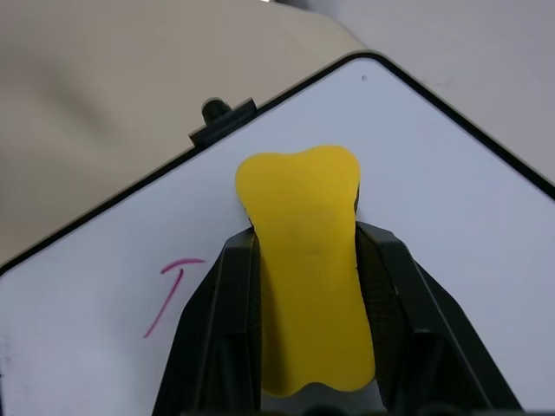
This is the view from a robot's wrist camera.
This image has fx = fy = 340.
How far away does the eraser sit from the point where this was shot? Give it in centimetres. (Use 'skip' if it's out of view.) 8.8 cm
I need the actual distance from the spot at (x=355, y=153) to the spot at (x=183, y=263), not the on-screen one. Give it in centimetres. 7.1 cm
Give me the depth of the spot at (x=177, y=270). Give it in centimetres. 11.5 cm
